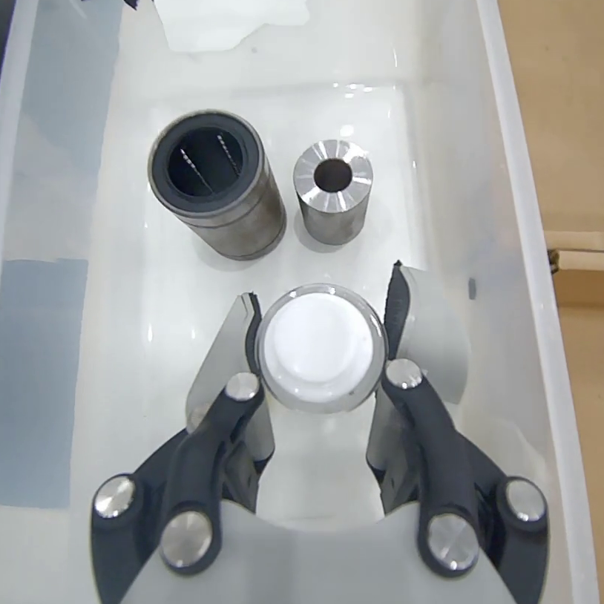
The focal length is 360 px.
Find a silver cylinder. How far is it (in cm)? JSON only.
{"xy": [333, 175], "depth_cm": 17.7}
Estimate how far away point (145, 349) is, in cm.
21.2
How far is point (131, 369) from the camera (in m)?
0.210
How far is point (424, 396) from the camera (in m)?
0.085
